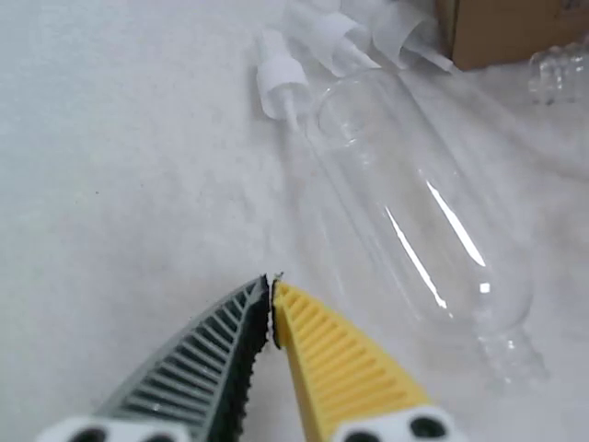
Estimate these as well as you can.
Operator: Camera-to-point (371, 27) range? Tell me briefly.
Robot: Point (371, 27) appears at a camera distance of 19.3cm.
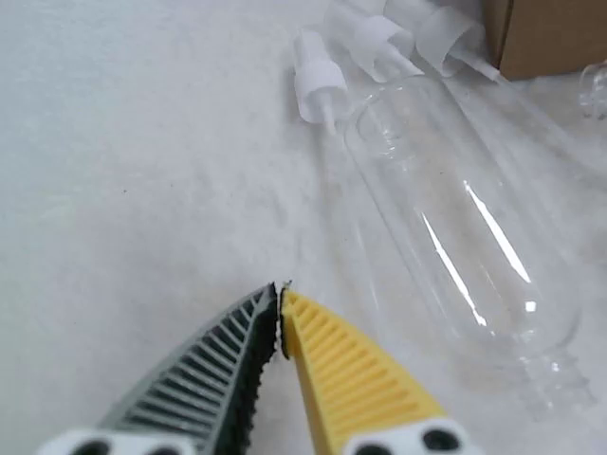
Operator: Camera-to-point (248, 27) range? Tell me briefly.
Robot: Point (248, 27) appears at a camera distance of 23.4cm.
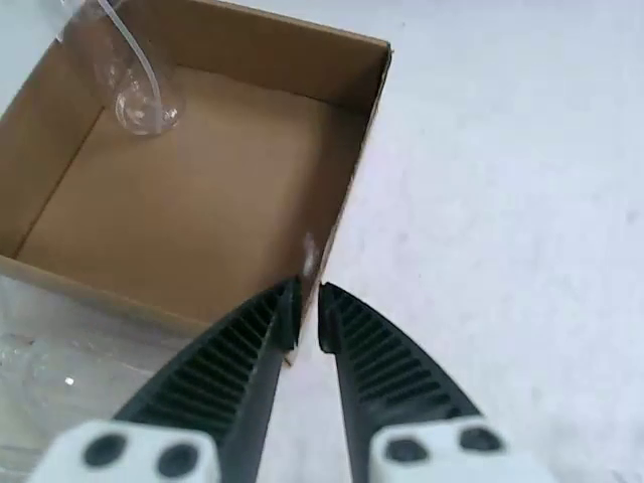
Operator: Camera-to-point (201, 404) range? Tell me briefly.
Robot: Point (201, 404) appears at a camera distance of 8.8cm.
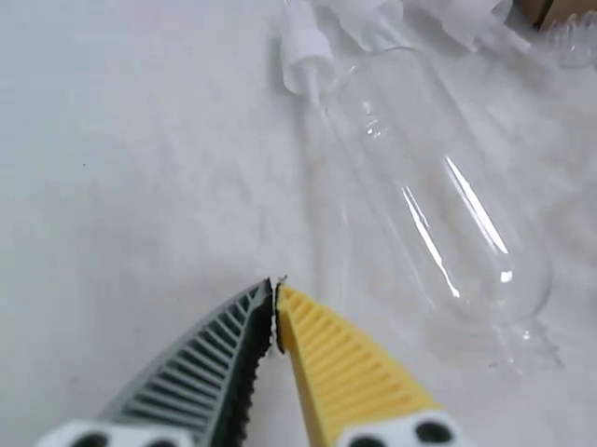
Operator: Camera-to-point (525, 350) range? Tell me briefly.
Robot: Point (525, 350) appears at a camera distance of 13.9cm.
